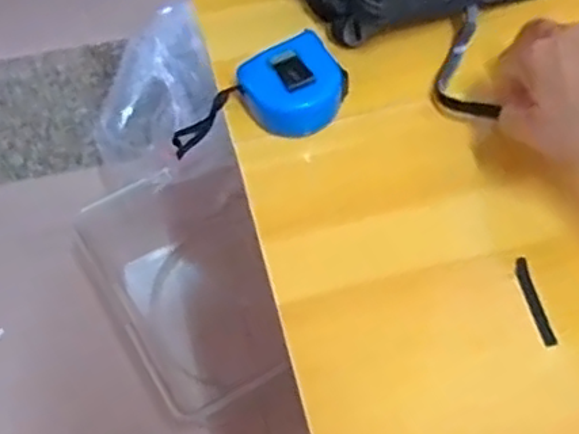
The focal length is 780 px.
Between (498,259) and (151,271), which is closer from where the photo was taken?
(498,259)

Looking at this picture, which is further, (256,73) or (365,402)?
(256,73)

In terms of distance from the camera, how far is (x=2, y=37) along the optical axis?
58.15 inches

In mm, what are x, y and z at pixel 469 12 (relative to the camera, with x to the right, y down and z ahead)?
(139, -157, 598)

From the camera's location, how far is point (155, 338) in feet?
3.29

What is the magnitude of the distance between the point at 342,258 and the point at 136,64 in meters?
0.70

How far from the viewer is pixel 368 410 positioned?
0.49 meters

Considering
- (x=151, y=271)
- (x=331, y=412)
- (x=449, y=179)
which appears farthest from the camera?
(x=151, y=271)

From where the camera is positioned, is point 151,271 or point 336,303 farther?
point 151,271

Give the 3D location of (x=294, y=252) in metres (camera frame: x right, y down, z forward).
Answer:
(0.004, 0.024, 0.516)

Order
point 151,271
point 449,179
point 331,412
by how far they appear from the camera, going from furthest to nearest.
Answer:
point 151,271
point 449,179
point 331,412

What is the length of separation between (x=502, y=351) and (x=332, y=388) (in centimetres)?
11.5

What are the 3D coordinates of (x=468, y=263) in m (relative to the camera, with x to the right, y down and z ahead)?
(0.121, 0.031, 0.523)

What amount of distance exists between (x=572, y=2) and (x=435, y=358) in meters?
0.37

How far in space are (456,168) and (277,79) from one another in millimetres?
140

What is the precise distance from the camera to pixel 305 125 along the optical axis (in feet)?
1.83

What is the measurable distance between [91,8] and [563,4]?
1069mm

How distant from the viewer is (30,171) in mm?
1155

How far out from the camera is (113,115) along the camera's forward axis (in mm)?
1082

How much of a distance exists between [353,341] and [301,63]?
0.649 ft

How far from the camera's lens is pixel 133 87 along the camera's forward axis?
42.84 inches

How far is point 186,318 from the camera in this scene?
41.33 inches

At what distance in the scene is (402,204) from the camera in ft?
1.75
